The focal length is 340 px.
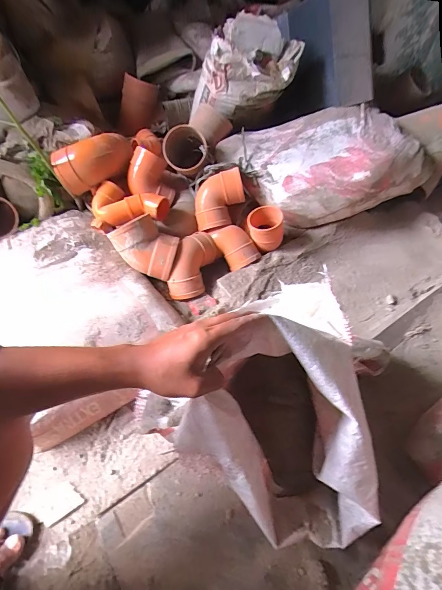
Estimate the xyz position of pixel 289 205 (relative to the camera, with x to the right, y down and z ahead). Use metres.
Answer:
(0.185, -0.241, 0.907)

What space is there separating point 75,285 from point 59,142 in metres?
0.435

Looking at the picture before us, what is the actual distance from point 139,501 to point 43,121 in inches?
38.83

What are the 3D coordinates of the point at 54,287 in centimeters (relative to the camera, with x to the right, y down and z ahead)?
(-39.3, -1.7, 79.7)

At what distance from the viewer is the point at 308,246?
0.931 meters

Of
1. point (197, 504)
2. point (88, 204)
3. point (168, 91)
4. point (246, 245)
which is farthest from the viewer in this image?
point (168, 91)

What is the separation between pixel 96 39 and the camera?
1024 mm

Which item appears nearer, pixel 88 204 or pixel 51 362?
pixel 51 362

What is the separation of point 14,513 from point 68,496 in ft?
0.304

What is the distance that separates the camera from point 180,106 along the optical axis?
118.0 centimetres

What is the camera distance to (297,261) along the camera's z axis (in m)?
0.905

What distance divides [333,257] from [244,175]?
0.332 metres

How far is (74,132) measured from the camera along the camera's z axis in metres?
0.974

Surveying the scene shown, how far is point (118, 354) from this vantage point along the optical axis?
1.213 ft

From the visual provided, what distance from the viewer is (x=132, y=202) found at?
0.888m

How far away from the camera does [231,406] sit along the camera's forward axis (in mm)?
442

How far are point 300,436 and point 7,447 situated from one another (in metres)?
0.451

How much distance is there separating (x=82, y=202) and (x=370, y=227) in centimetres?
86.7

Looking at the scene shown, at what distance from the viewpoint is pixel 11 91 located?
0.895m

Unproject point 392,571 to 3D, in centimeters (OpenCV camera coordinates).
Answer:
(20.2, 32.5, 39.8)

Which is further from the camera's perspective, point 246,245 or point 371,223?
point 371,223

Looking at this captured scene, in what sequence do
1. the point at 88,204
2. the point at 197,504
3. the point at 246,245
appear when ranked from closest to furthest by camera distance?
the point at 197,504, the point at 246,245, the point at 88,204

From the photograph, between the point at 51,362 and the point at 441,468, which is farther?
the point at 441,468
